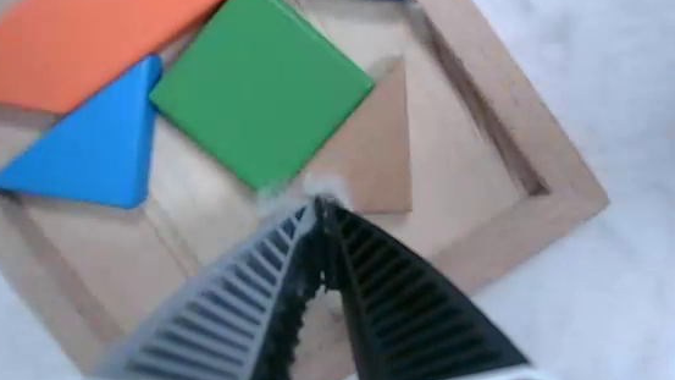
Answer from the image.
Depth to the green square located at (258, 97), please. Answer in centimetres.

11.7 cm.

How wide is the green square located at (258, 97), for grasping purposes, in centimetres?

3.5 cm.

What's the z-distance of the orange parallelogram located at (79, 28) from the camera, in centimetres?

11.7 cm.

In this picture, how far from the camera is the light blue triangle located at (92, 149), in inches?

4.7 in.

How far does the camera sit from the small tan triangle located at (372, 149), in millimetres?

123 mm.

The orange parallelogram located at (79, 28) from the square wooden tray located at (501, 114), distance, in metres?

0.091 m.

